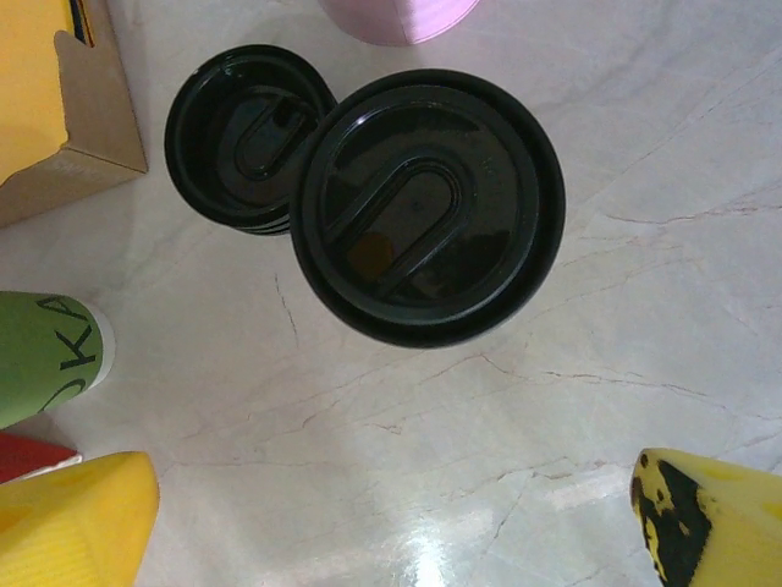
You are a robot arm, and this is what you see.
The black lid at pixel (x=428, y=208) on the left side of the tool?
no

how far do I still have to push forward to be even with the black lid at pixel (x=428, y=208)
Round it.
Approx. 0.07 metres.

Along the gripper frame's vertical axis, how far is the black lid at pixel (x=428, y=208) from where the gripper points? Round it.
0.03 metres up.

